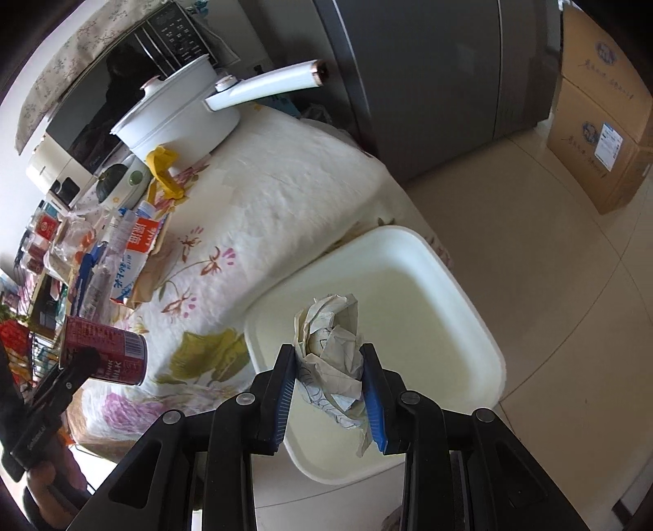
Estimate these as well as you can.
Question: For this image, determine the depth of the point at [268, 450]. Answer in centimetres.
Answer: 6.3 centimetres from the camera.

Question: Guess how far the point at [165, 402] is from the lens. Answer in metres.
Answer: Around 0.277 metres.

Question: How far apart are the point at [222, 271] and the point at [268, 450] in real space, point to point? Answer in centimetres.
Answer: My estimate is 21.9 centimetres.

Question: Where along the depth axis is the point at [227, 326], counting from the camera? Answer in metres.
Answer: Estimated at 0.254 metres.

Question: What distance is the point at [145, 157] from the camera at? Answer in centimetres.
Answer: Somewhere near 32.0 centimetres.

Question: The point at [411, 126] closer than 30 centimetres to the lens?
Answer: No.

